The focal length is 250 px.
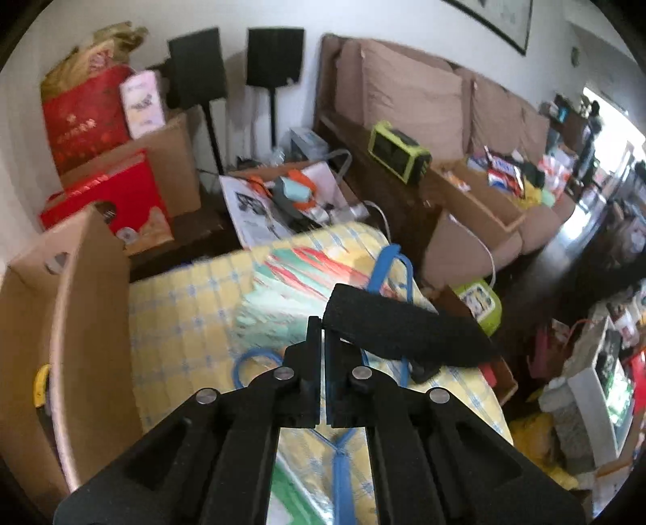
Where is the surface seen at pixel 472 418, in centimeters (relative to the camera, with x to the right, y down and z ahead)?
(4.5, 4.7, 5.2)

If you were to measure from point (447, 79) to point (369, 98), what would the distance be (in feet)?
1.441

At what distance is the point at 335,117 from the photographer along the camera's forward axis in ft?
2.754

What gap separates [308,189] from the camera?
27.12 inches

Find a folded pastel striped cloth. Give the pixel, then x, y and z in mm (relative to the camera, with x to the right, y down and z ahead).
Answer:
(291, 283), at (-36, 28, 295)

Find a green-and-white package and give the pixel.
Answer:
(296,494)

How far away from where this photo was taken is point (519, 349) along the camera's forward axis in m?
0.864

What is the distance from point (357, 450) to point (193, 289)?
260 mm

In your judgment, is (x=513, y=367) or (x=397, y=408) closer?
(x=397, y=408)

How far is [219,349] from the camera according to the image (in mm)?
238

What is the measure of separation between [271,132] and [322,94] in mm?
268

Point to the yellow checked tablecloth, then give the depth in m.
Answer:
[182,307], 0.264 m

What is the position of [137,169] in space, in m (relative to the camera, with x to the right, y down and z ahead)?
(-0.393, -0.192, 0.398)

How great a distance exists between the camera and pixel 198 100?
0.526m

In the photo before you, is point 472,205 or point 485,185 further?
point 485,185

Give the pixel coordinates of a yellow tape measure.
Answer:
(40, 384)

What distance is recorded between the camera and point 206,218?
64.1cm

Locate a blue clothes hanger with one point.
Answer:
[388, 267]

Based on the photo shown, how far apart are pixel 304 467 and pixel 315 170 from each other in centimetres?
75.5

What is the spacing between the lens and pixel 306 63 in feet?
2.555

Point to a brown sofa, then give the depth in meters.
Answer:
(424, 101), 0.738 meters

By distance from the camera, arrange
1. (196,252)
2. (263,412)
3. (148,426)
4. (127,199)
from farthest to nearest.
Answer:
1. (196,252)
2. (127,199)
3. (148,426)
4. (263,412)

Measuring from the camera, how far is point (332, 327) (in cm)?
11.3
